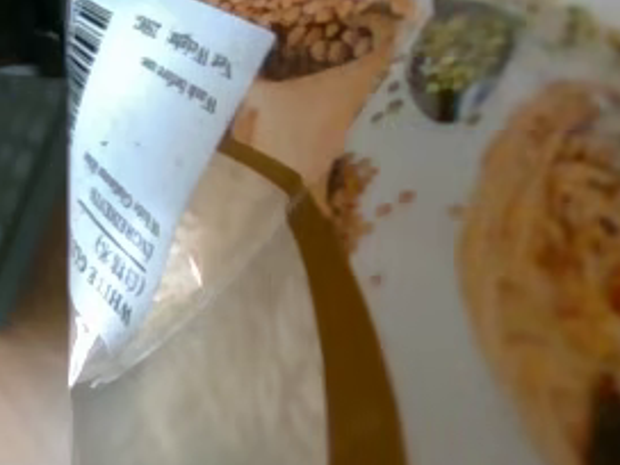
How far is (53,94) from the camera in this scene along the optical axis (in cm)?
60.6

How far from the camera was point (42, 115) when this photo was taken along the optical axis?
0.60 meters

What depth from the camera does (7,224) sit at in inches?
24.70

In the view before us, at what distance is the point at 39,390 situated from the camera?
24.19 inches
